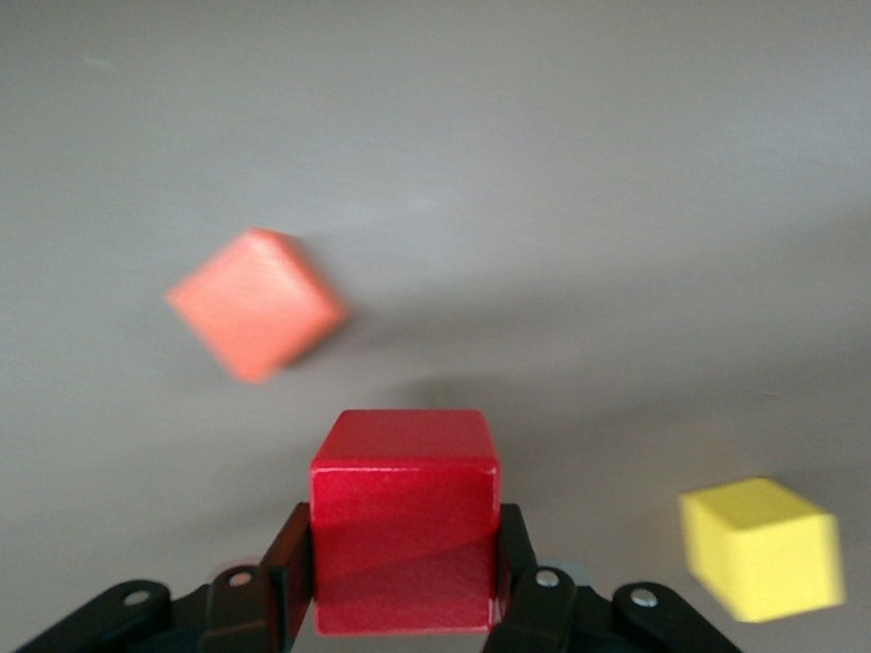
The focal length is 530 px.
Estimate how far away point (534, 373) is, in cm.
28.8
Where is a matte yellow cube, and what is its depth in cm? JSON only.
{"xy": [764, 550], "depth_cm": 26.3}
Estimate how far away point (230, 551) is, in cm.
29.0
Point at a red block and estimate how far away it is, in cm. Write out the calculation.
Pixel: (403, 479)
Opposite edges: (312, 522), (497, 522)
Apparent size = 497 - 312 = 185 px
Actual size ≈ 5.0 cm
Distance from the camera = focal length × actual size / apparent size = 530 × 5.0 / 185 = 14.3 cm
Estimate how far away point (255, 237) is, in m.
0.23
